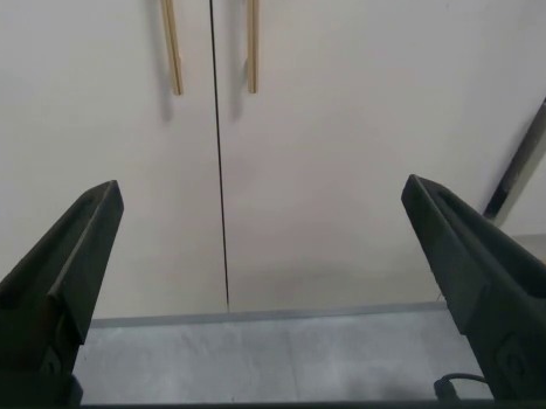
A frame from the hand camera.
Quick one: point (x=309, y=234) or point (x=517, y=82), which is farther out from the camera? -> point (x=309, y=234)
Give an estimate of the distance between point (x=13, y=52) and point (x=517, y=82). Roughly is fine. -> ~511 millimetres
For this image, determine the depth of point (x=486, y=21). Roughly is fine. -> ~381 millimetres
